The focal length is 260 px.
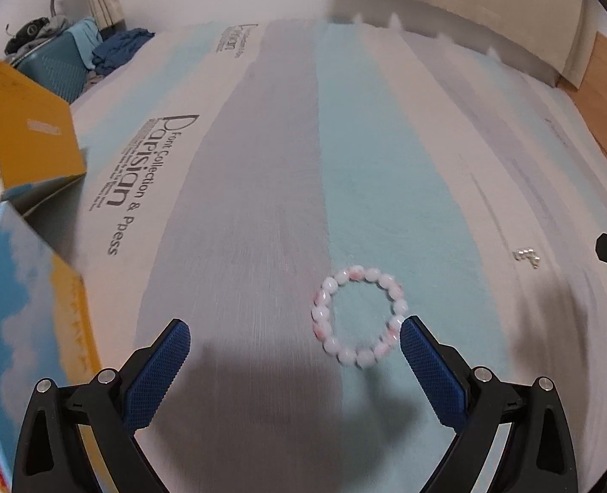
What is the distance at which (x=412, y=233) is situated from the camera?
0.731 feet

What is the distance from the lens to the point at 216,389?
0.478 ft

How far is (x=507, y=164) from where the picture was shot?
31.0 centimetres

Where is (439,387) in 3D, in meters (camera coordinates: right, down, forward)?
(0.047, 0.048, 0.071)

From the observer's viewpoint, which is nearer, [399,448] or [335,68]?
[399,448]

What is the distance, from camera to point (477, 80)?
52.2cm

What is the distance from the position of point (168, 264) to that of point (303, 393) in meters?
0.144

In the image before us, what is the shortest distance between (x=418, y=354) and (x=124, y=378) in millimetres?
107

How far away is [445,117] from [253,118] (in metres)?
0.321

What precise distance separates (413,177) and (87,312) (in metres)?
0.352

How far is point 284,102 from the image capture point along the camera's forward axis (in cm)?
35.6

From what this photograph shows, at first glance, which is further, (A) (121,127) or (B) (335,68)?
(B) (335,68)

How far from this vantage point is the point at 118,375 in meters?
0.060

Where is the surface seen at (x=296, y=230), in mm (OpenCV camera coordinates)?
(-6, -14, 220)

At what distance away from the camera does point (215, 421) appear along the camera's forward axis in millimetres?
134

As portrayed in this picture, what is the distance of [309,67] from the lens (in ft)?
1.483

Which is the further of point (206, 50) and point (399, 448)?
point (206, 50)
